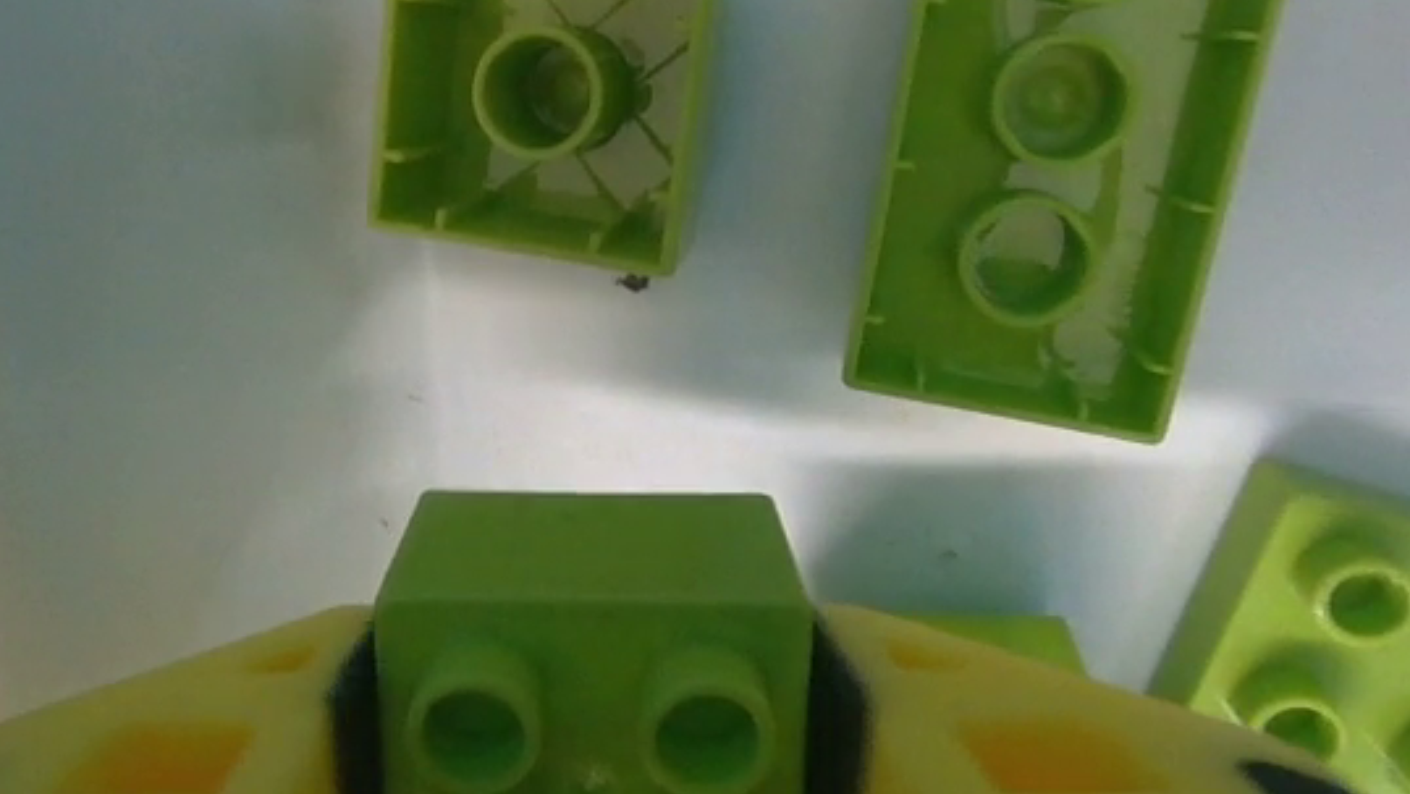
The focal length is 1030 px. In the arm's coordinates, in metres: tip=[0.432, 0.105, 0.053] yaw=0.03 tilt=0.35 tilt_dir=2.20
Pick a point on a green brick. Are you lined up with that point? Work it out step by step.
Green brick: at (593, 643)
Spot straight below the gripper: (595, 656)
Offset right in the image ≈ 0.003 m
Offset up in the image ≈ 0.010 m
Image right, in the arm's axes = (cos(yaw), sin(yaw)) = (cos(0.03), sin(0.03)) = (1.000, 0.030)
Image up, in the arm's axes = (-sin(yaw), cos(yaw)) = (-0.030, 1.000)
Move = offset right × image right + offset up × image up = 0.003 × (1.000, 0.030) + 0.010 × (-0.030, 1.000) = (0.003, 0.010) m
Goal = tip + move = (0.432, 0.105) + (0.003, 0.010) = (0.435, 0.115) m
Distance to move = √(0.003² + 0.010²) = 0.010 m
Lined up (within 0.02 m)? 0.010 < 0.02, so yes
